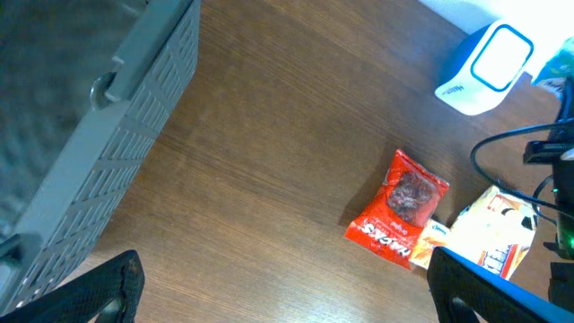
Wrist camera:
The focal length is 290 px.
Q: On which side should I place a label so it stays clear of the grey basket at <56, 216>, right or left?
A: Right.
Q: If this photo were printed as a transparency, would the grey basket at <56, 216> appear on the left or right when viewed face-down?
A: Right.
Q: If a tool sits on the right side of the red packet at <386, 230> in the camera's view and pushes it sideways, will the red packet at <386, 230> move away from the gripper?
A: No.
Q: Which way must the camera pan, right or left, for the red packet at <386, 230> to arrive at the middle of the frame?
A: Right.
